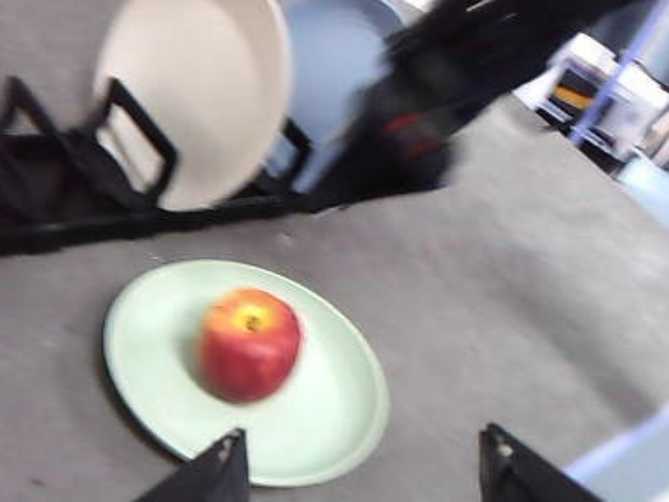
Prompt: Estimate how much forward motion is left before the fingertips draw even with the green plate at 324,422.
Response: 38.4 centimetres.

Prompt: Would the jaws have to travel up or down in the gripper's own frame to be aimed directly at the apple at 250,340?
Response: Down.

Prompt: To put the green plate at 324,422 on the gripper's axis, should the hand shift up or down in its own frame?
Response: Down.

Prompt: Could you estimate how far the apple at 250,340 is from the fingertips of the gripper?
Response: 38.4 centimetres.

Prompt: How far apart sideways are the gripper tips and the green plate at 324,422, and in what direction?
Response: 3.0 centimetres to the left.

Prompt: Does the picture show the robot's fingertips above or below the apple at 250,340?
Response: Below.

